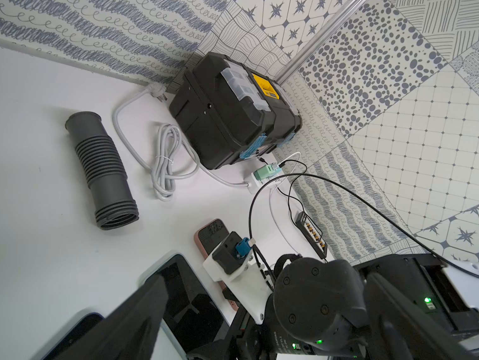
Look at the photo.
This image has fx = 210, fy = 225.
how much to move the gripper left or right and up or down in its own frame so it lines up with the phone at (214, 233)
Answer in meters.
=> left: 0.095 meters, then down: 0.189 meters
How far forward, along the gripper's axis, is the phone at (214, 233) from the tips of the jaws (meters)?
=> 0.232 meters
